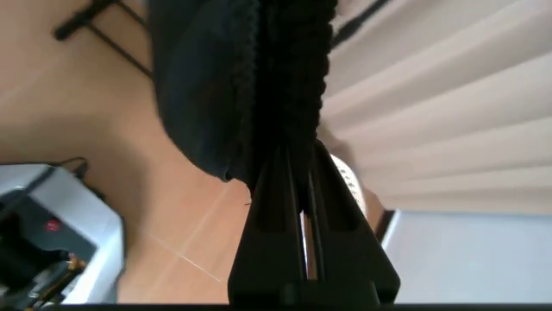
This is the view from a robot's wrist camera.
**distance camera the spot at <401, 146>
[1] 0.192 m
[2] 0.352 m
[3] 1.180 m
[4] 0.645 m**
[3]

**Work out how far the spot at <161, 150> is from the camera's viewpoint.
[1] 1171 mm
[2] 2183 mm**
[1]

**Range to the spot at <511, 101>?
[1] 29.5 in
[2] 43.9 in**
[1]

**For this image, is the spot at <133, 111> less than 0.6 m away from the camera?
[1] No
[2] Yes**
[1]

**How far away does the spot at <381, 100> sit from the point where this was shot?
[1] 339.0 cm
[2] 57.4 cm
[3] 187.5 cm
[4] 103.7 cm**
[4]

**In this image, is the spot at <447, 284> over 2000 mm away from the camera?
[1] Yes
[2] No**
[2]

